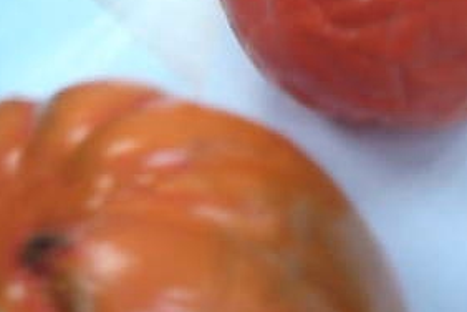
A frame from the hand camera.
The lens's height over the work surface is fourteen centimetres.
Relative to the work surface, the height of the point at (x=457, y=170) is zero centimetres.
